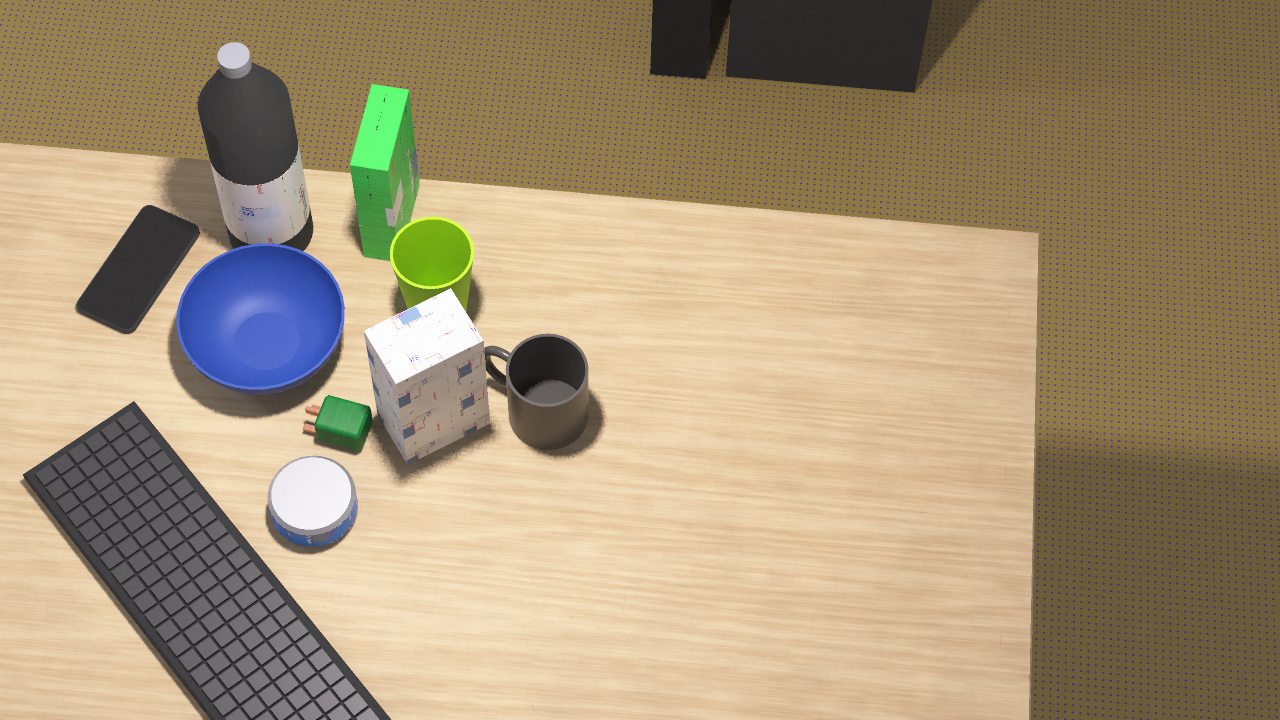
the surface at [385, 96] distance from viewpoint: 2.50m
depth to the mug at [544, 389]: 2.54m
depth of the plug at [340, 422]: 2.48m
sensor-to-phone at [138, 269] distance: 2.59m
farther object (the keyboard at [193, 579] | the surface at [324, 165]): the surface at [324, 165]
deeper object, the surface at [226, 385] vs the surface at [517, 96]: the surface at [517, 96]
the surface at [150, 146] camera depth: 3.71m
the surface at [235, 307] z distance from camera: 2.57m
